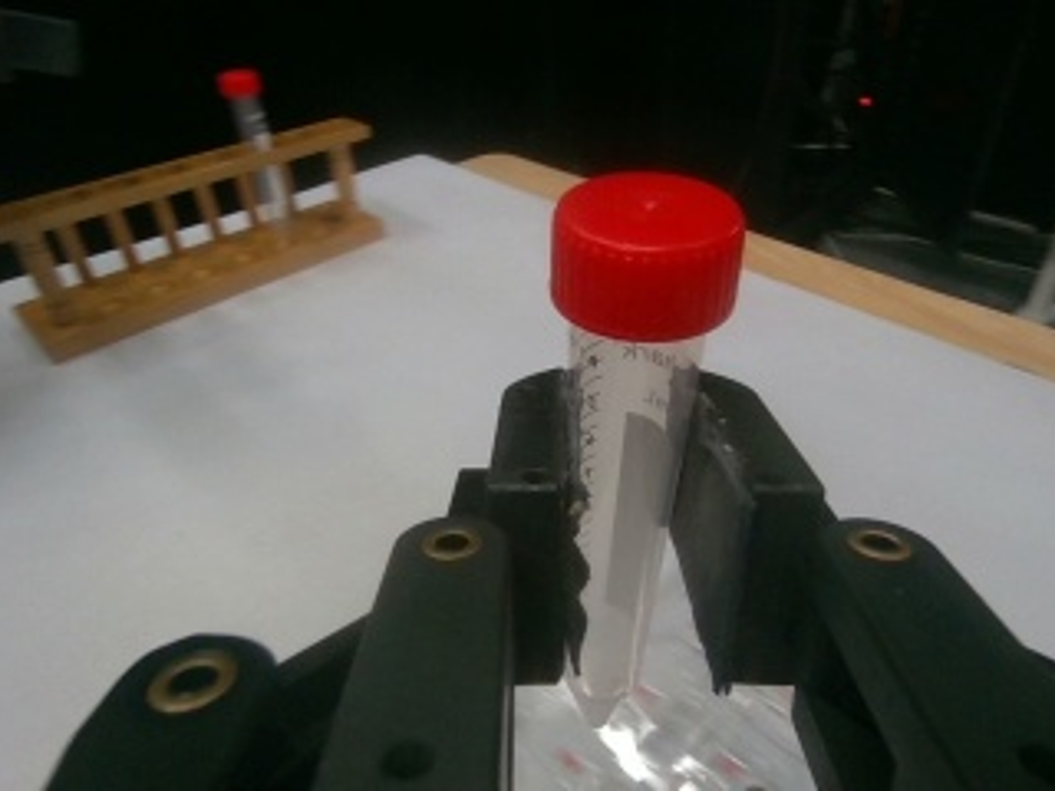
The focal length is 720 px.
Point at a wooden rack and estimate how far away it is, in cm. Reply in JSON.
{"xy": [93, 304], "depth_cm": 44.9}
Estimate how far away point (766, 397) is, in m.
0.377
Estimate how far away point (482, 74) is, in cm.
157.8
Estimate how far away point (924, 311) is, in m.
0.482
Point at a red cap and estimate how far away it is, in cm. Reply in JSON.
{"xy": [647, 225], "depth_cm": 6.5}
